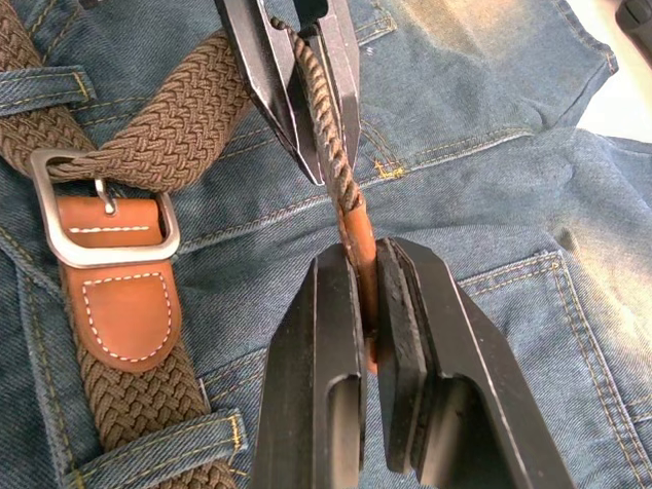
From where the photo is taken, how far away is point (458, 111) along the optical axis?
8.66 inches

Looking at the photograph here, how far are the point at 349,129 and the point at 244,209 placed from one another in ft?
0.16

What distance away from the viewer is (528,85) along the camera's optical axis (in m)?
0.27

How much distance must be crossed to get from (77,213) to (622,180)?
0.970 ft

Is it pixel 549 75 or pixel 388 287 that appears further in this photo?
pixel 549 75

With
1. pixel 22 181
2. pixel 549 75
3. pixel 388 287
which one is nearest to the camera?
pixel 388 287

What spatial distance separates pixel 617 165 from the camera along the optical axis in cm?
26.3

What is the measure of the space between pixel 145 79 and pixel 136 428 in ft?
0.39

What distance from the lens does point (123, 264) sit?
118mm

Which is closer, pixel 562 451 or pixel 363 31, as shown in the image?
pixel 562 451

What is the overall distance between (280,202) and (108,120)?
0.07 meters

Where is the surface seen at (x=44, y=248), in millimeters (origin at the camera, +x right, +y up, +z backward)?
(-83, -1, -118)

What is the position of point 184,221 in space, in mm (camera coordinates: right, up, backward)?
(-49, 8, -140)

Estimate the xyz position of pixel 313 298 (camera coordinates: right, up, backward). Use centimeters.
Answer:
(-0.2, -0.9, -7.1)

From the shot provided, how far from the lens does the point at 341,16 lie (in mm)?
126

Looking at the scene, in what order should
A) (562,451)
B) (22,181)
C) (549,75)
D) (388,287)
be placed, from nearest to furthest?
(388,287), (22,181), (562,451), (549,75)

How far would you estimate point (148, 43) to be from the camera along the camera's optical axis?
0.508 ft

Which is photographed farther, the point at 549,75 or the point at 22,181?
the point at 549,75

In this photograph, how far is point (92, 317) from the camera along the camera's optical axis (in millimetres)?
110

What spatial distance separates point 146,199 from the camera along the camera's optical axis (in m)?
0.13

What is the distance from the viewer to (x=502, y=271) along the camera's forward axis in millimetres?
189

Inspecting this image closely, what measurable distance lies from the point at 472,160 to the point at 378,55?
0.245 ft

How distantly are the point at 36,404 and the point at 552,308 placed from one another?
20.1 centimetres
